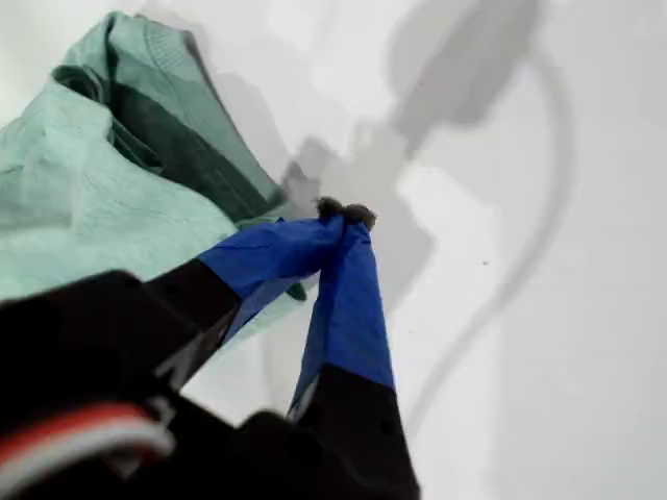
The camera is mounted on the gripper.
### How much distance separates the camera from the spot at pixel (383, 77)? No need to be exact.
232 mm.

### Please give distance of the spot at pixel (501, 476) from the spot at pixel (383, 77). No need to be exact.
197 mm.

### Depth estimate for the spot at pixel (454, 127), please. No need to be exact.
228 mm.

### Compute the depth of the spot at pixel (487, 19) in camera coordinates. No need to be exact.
217 mm.

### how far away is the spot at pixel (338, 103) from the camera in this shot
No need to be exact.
238 mm.

